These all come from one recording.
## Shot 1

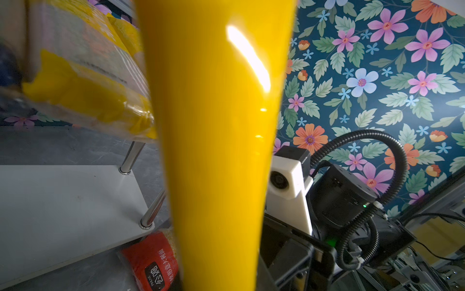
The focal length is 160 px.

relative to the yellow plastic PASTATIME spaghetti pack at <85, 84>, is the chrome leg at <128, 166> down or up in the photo down
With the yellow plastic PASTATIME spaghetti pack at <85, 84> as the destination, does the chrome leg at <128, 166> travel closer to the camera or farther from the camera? closer
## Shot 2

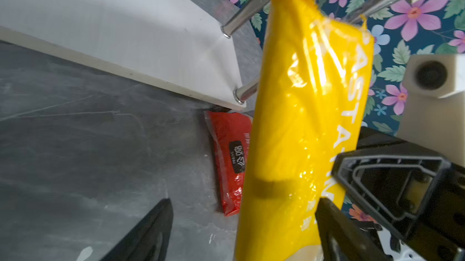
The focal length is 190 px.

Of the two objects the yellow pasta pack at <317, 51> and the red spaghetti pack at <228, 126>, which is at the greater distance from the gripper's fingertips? the red spaghetti pack
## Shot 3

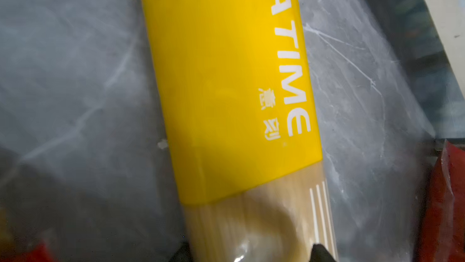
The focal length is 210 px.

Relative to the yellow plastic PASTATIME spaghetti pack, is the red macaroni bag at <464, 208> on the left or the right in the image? right
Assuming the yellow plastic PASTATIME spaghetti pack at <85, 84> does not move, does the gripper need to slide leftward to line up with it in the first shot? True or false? true
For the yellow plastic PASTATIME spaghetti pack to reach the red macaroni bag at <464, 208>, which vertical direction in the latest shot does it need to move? down
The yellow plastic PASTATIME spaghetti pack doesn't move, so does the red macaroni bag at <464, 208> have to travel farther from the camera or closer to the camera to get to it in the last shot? closer
